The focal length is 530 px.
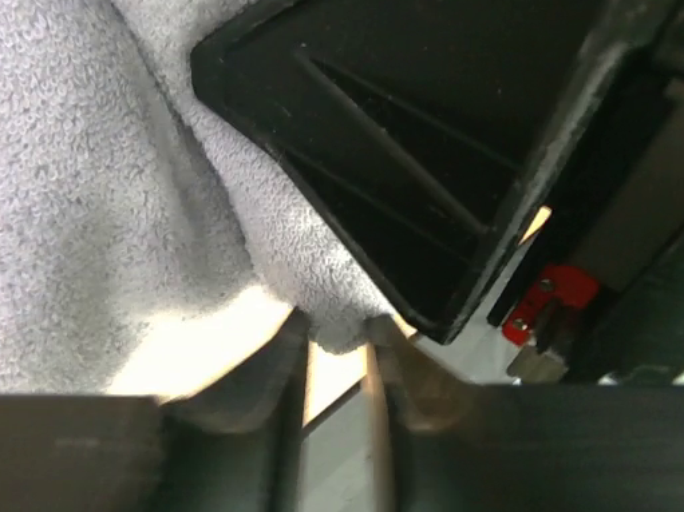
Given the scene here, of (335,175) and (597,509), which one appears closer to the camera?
(597,509)

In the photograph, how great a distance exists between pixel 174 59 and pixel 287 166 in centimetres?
3.5

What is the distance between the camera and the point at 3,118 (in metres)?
0.103

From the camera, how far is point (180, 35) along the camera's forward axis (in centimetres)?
10.7

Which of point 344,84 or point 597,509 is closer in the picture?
point 597,509

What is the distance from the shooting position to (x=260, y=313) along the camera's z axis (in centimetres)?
17.9

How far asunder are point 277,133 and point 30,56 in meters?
0.051

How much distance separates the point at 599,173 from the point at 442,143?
0.071 ft

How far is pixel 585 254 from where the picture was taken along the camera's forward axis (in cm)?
7.0

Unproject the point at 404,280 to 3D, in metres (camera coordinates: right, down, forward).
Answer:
(0.011, 0.004, 0.090)

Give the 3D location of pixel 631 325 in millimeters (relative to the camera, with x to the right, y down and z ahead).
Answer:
(36, 9, 64)

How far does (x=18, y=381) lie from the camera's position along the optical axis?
0.378ft

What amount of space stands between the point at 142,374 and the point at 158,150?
69mm

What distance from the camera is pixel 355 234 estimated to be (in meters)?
0.098

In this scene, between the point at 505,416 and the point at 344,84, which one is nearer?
the point at 505,416

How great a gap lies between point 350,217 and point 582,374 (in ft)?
0.157

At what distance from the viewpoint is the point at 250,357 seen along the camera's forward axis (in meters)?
0.102

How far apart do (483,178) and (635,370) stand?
0.105ft

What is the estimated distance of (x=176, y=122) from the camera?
0.127m

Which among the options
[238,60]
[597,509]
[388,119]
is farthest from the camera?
[238,60]

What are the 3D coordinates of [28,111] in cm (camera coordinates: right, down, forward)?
(-6.3, -2.9, 10.5)

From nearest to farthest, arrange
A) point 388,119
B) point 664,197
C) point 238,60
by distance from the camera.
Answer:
point 664,197 → point 388,119 → point 238,60

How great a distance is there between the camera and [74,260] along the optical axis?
0.115m
